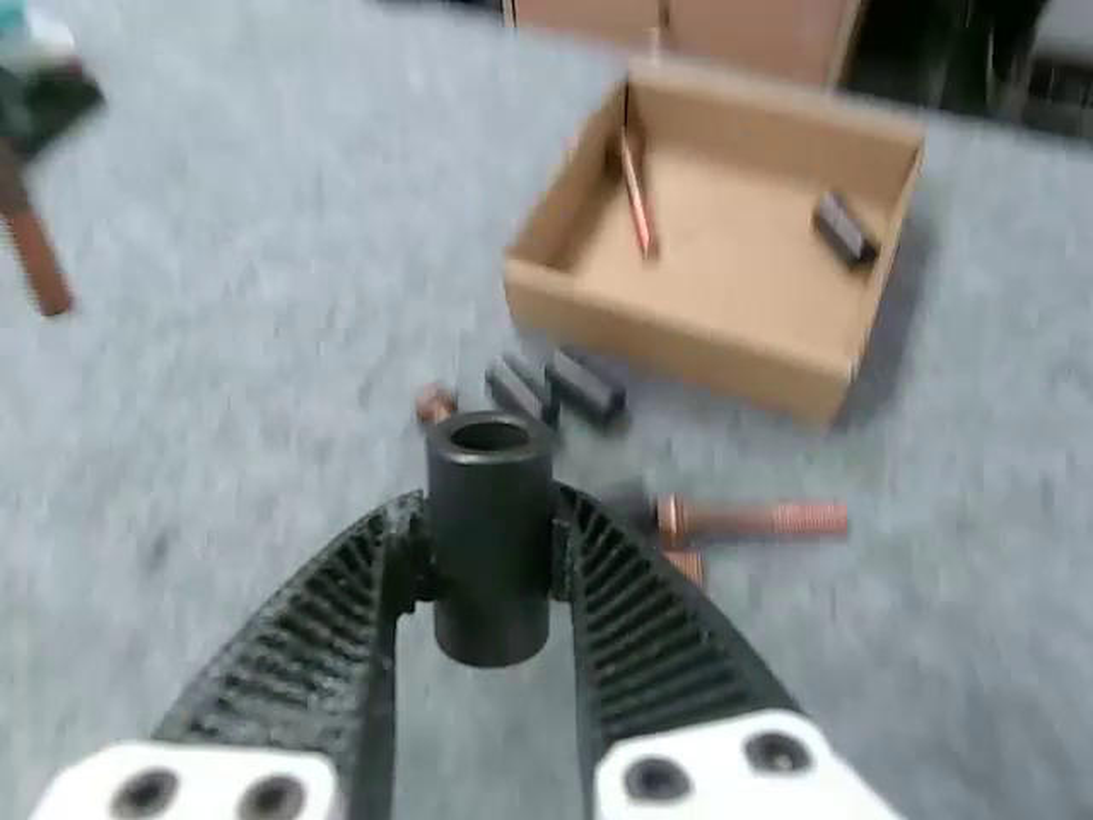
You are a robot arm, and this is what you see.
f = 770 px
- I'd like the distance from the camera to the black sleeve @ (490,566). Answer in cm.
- 11.9 centimetres
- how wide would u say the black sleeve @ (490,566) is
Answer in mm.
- 20 millimetres
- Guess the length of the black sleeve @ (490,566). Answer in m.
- 0.042 metres
